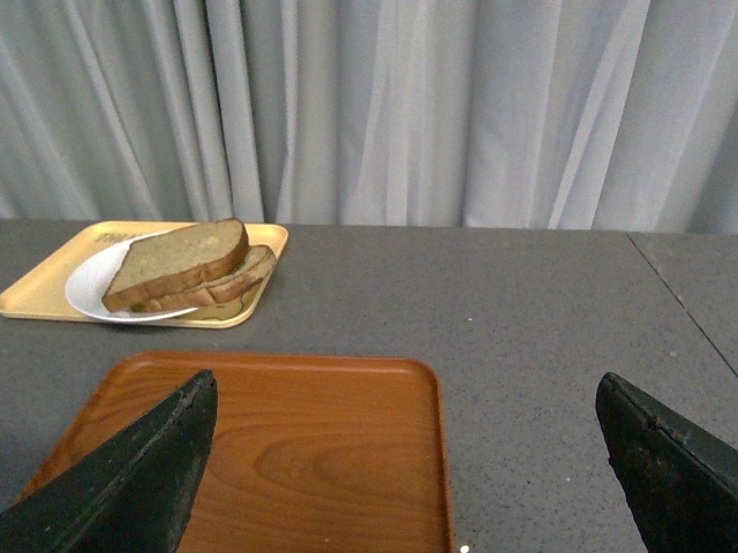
What forward distance along the gripper's axis separates the fingertips from the brown tray located at x=326, y=461 (cm)? Return JSON. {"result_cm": 16.2}
Which way should I jog the tool to line it up with the bread located at x=167, y=264, left or right? Return JSON. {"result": "left"}
In which direction and by how much should the end effector translate sideways to align with the brown tray located at x=326, y=461 (cm)? Return JSON. Positive means right. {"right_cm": -4.2}
